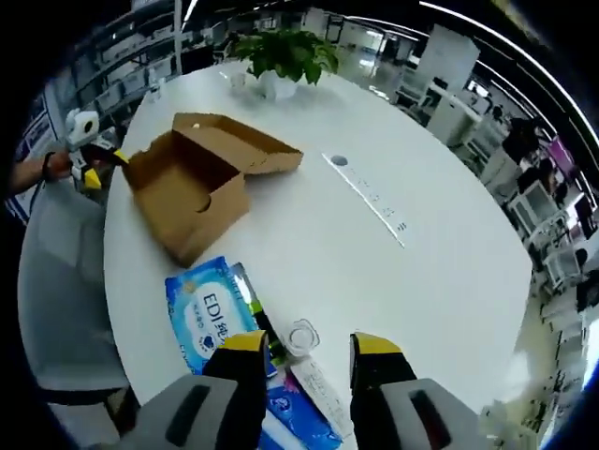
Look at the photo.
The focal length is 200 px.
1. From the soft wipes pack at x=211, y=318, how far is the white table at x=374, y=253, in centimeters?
That's roughly 27.9 centimetres.
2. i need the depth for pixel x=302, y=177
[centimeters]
Maybe 40.3 centimetres.
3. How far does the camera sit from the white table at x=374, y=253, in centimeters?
Depth: 33.7 centimetres.
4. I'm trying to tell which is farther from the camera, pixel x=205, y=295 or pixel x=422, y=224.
Pixel x=422, y=224 is farther.
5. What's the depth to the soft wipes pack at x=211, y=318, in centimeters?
Its depth is about 21.7 centimetres.
